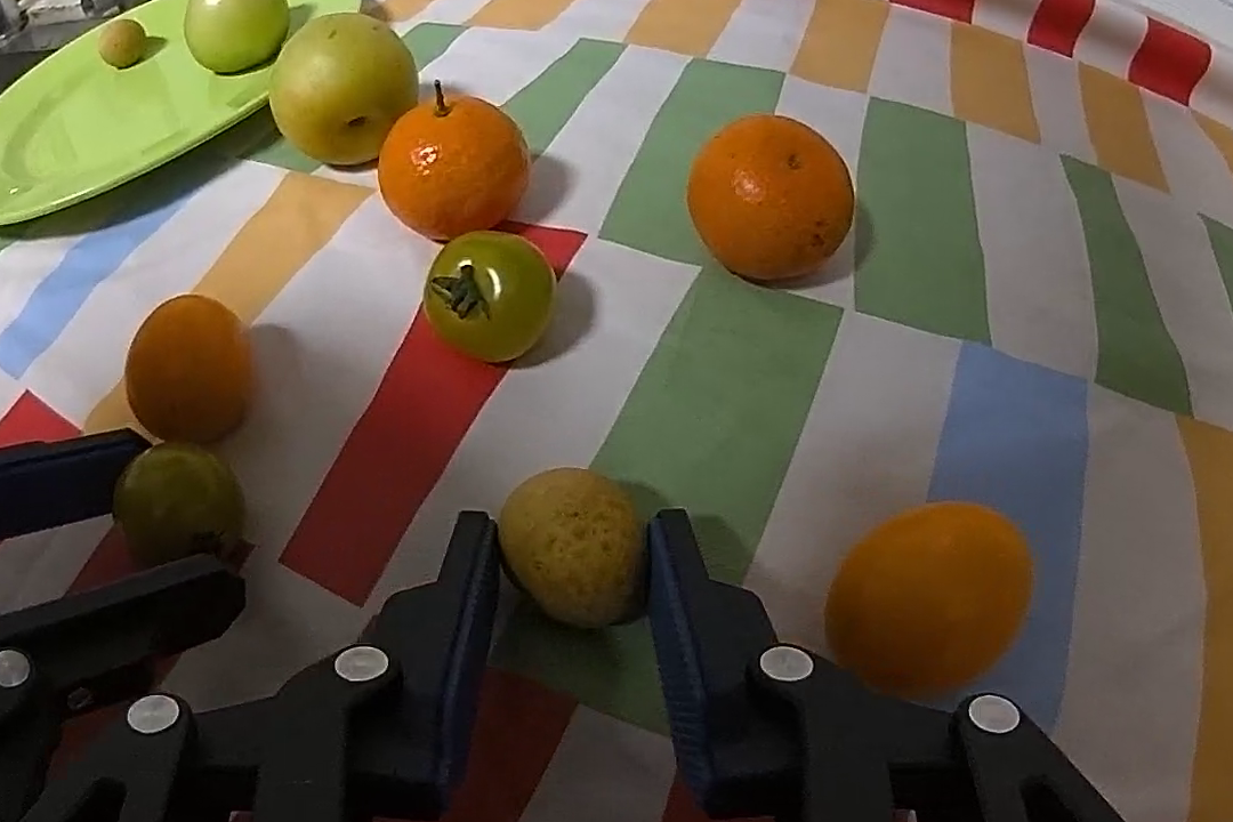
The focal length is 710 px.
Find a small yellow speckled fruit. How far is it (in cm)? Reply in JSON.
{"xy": [571, 544], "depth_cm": 10.9}
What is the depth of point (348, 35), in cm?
19.0
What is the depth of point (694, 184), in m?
0.169
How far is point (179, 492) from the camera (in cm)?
11.6
